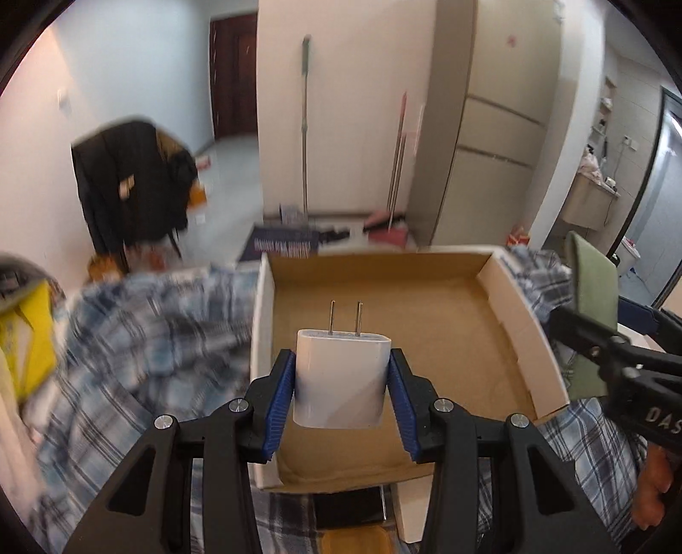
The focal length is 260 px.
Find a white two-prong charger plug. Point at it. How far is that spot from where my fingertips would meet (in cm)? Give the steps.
Where the fingertips would meet: pixel (340, 356), depth ~ 13.1 cm
White two-prong charger plug: pixel (338, 375), depth ~ 10.2 cm
Ahead = object depth - fingertip depth = 10.2 - 13.1 = -2.9 cm
Right of the fingertips ~ -0.1 cm
Down from the fingertips ~ 0.1 cm
Total distance = sqrt(ahead**2 + right**2 + down**2) = sqrt((-2.9)**2 + (-0.1)**2 + 0.1**2) = 2.9 cm
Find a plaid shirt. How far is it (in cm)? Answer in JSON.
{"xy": [141, 341], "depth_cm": 18.5}
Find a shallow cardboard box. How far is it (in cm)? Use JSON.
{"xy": [524, 341], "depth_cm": 20.1}
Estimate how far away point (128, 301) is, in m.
0.211
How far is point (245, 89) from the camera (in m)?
2.791
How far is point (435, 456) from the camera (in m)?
0.060
